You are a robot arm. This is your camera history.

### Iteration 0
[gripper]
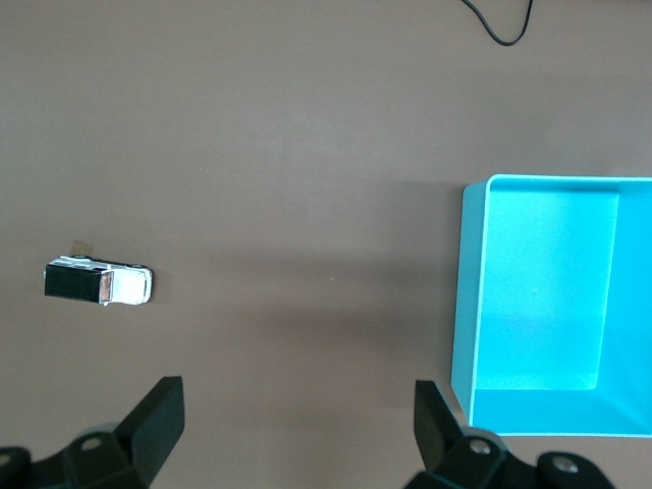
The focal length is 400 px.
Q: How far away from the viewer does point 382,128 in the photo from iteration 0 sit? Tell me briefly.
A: Roughly 21.1 inches.

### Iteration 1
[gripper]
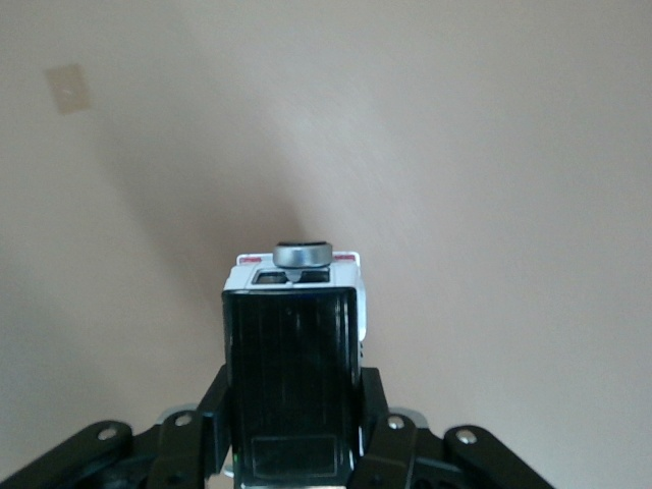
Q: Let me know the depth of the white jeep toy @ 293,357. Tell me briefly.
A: About 4.9 inches.
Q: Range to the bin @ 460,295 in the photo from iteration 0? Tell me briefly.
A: About 21.3 inches from the camera.

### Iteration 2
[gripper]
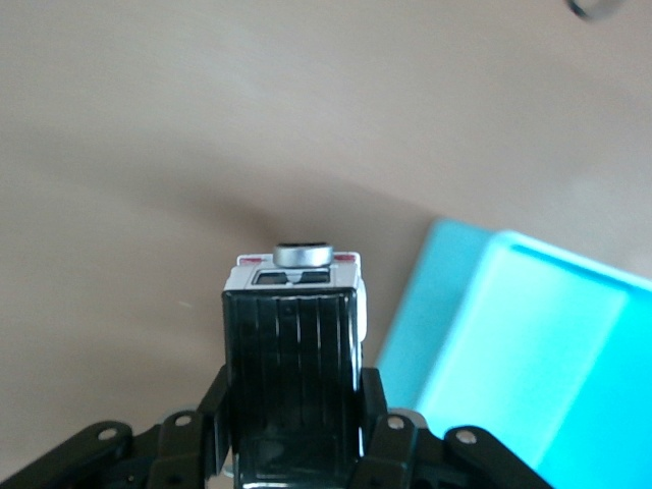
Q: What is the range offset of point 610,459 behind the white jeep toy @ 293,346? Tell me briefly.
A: Depth difference is 9.3 inches.

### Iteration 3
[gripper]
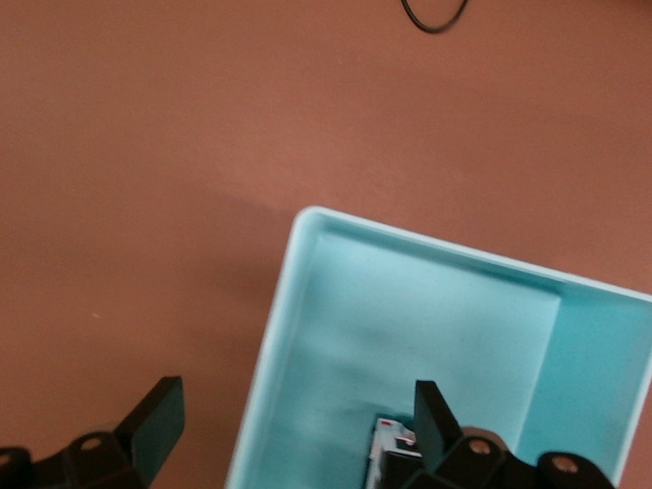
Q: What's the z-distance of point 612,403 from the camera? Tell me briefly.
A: It's roughly 10.2 inches from the lens.
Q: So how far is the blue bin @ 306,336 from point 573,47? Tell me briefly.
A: The distance is about 13.5 inches.
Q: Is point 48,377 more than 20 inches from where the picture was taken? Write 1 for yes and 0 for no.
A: 0
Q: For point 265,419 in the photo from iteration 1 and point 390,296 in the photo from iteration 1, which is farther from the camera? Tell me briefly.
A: That would be point 390,296 in the photo from iteration 1.
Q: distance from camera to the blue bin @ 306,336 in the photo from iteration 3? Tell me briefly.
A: It's about 13.9 inches away.
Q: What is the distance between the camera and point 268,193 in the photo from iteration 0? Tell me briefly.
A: Roughly 21.4 inches.
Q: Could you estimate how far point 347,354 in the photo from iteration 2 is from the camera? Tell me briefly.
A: Its depth is about 4.8 inches.
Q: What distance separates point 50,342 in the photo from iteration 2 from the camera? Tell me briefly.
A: About 12.4 inches from the camera.
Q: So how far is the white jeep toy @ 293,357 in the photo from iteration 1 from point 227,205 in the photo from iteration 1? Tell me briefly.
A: Somewhere around 6.9 inches.
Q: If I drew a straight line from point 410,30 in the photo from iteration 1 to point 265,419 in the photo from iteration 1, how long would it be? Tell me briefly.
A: Close to 10.2 inches.
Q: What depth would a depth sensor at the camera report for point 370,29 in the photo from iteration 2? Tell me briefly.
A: It's about 11.5 inches away.
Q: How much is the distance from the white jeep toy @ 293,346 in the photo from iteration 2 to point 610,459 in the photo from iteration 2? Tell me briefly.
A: About 15.5 inches apart.
